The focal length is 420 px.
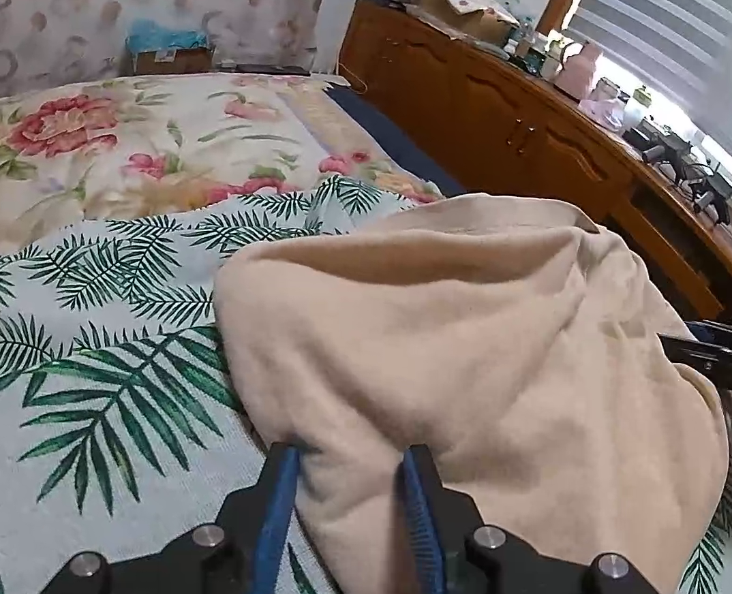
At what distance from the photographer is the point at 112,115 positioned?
29.46 inches

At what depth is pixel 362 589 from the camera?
0.093 metres

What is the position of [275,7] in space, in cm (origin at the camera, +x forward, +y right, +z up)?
(149.3, -37.5, 128.7)

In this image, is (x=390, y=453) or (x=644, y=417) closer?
(x=390, y=453)

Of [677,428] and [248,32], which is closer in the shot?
[677,428]

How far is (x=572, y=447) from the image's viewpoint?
117 millimetres

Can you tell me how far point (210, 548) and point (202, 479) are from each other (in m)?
0.048

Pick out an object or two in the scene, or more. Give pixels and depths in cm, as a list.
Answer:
- palm-leaf towel (37, 441): 9.6 cm

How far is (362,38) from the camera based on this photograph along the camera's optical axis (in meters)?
1.746

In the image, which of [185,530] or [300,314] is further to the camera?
[300,314]

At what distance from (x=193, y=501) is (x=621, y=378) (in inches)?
6.57

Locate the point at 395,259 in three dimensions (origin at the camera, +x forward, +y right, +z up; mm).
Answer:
(150, 11, 13)

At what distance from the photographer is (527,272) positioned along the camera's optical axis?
15.8cm

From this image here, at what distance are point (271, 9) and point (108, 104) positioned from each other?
109.2 centimetres

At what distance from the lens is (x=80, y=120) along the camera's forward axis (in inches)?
27.69

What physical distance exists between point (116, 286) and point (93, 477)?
383 millimetres

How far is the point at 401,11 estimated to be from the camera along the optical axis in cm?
154.6

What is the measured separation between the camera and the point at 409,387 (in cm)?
12.1
